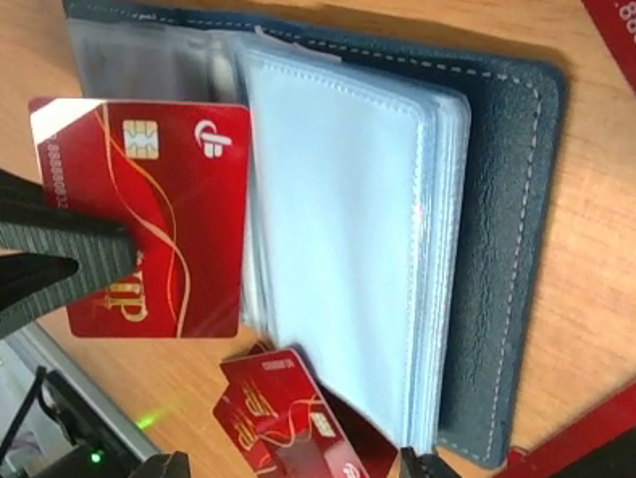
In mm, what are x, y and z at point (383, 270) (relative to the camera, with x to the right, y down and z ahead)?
(14, 7, 143)

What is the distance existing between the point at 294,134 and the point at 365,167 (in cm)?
2.2

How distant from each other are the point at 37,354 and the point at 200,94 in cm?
43.4

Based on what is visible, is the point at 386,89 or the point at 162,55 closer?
the point at 386,89

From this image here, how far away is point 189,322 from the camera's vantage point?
199 mm

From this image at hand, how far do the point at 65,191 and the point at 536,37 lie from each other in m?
0.12

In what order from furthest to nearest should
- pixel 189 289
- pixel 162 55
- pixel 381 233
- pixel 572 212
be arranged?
pixel 189 289, pixel 162 55, pixel 381 233, pixel 572 212

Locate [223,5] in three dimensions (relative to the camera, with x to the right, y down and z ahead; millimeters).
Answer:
(-24, -59, 162)

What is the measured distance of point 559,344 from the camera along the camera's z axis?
13.2 cm

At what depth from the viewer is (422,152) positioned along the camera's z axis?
12.0 cm

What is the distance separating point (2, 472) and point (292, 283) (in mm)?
373

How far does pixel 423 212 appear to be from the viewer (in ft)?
0.41

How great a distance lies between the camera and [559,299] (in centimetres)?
12.8

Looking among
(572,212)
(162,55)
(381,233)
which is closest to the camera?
(572,212)

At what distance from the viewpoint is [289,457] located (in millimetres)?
242

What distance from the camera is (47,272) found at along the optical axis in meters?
0.18

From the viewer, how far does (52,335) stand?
46.4 centimetres

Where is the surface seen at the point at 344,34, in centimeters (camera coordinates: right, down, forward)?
(0.5, -4.3, 13.4)

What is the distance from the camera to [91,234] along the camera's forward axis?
166 millimetres

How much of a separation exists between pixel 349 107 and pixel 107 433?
0.38 metres

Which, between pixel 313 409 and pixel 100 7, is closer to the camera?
pixel 100 7

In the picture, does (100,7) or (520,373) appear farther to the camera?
(100,7)

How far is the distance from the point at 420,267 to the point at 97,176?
0.09 m
